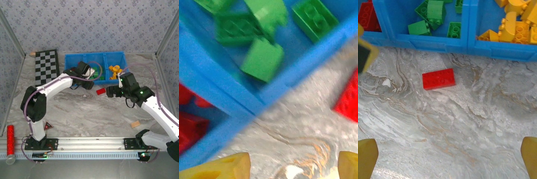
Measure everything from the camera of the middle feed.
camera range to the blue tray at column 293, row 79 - 0.153 m
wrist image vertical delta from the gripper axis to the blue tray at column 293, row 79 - Up: 0.023 m
